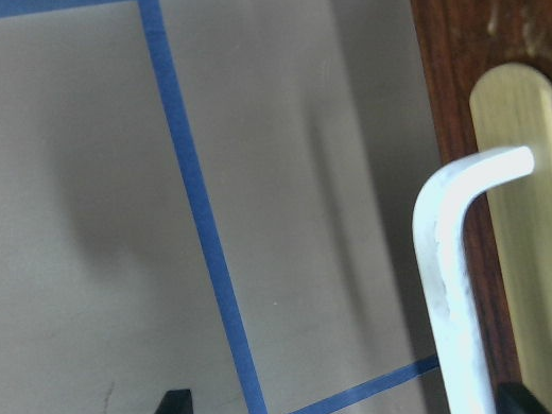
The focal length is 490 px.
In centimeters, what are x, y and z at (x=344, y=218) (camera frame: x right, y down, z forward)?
(3.9, 0.6, 28.0)

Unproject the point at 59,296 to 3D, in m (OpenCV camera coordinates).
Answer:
(-0.104, 0.043, 0.241)

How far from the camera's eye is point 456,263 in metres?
0.140

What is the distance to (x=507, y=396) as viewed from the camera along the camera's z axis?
0.131 metres

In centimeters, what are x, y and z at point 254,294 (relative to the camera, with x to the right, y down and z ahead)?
(-1.2, 4.8, 26.8)

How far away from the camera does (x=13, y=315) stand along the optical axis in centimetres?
23.6

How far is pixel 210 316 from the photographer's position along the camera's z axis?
0.860 ft

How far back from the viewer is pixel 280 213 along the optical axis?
269 millimetres

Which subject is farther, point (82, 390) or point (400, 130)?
point (400, 130)

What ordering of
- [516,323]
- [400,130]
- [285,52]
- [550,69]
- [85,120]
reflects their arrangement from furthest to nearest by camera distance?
[400,130] > [285,52] > [85,120] > [516,323] > [550,69]

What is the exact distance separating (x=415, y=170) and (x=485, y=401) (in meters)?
0.172

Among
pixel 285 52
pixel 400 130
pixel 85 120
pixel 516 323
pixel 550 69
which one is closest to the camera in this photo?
pixel 550 69

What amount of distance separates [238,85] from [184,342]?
13.7cm

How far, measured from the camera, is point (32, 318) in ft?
0.782

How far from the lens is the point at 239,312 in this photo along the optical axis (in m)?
0.266

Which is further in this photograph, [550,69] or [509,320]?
[509,320]

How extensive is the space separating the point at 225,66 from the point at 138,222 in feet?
0.297

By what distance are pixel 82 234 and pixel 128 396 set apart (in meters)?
0.086

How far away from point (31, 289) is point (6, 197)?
4.4cm

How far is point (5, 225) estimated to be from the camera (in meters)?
0.233

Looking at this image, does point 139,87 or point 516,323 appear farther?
point 139,87

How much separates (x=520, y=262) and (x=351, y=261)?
0.410 feet

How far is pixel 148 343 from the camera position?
25.4 cm
